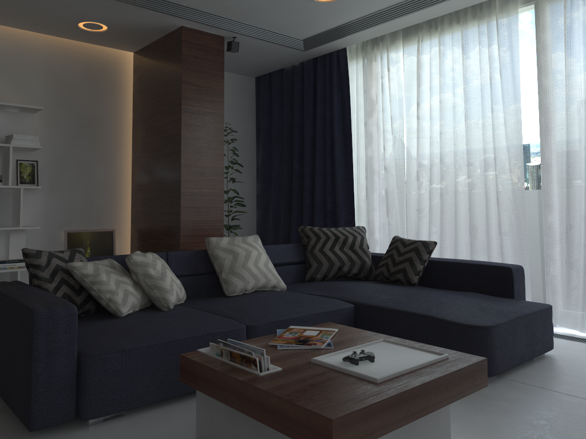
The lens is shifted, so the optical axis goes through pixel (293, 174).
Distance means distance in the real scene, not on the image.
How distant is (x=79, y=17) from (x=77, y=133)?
1209 mm

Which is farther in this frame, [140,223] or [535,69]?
[140,223]

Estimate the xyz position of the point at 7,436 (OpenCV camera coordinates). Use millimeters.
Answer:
(-1123, 1031, 1986)

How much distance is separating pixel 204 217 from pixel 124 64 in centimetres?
202

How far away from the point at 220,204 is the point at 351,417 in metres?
3.51

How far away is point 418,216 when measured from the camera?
4.55 meters

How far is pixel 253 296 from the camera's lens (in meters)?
3.23

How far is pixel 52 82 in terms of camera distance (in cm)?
492

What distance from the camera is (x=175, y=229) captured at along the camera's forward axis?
14.8ft

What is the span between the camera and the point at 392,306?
300 centimetres

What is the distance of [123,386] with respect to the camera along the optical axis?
7.01 ft

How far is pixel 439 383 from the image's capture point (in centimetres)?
163

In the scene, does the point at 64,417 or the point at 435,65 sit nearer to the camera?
the point at 64,417

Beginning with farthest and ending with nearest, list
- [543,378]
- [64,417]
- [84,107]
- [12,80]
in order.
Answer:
[84,107] → [12,80] → [543,378] → [64,417]

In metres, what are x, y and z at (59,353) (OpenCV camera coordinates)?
(-0.93, 0.72, 2.02)

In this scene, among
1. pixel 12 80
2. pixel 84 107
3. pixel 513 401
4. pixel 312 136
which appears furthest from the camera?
pixel 312 136

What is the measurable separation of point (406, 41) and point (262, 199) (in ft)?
8.41

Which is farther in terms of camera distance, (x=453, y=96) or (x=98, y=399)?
(x=453, y=96)

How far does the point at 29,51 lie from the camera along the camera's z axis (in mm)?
4797

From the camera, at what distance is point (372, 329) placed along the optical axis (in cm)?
306

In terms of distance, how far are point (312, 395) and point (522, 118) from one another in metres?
3.30

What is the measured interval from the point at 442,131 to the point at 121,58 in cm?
340

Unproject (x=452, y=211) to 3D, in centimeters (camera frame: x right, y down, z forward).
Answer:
(138, 32, 437)
